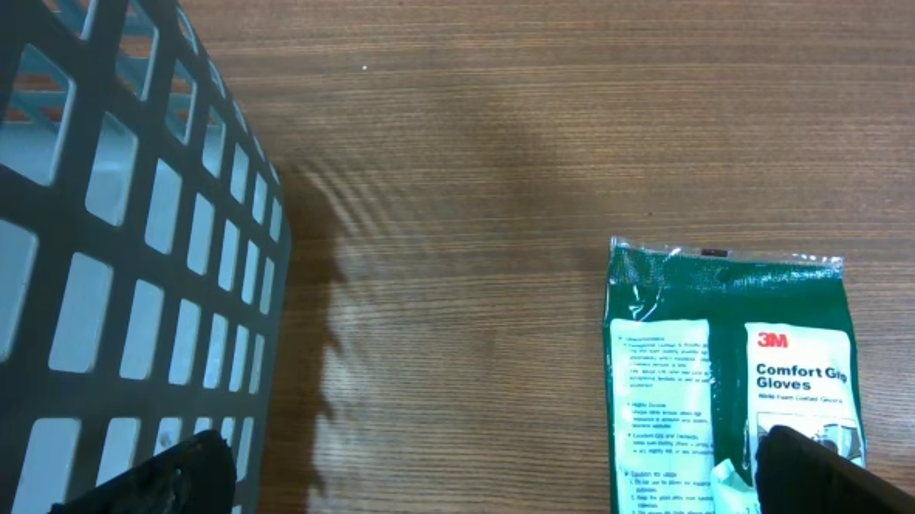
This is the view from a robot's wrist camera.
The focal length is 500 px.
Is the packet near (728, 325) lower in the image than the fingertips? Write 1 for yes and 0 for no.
0.
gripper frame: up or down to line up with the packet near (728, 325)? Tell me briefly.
Move down.
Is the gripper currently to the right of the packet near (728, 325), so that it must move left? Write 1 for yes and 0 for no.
0
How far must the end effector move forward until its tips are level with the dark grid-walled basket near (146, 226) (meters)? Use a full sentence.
The remaining forward travel before the fingers are even with the dark grid-walled basket near (146, 226) is 0.065 meters.
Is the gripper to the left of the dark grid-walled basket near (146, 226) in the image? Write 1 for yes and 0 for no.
0
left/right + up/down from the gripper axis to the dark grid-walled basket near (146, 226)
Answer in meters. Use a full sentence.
The gripper should go 0.100 meters to the left and 0.023 meters up.
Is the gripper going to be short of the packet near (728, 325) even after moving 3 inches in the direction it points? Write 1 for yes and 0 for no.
1
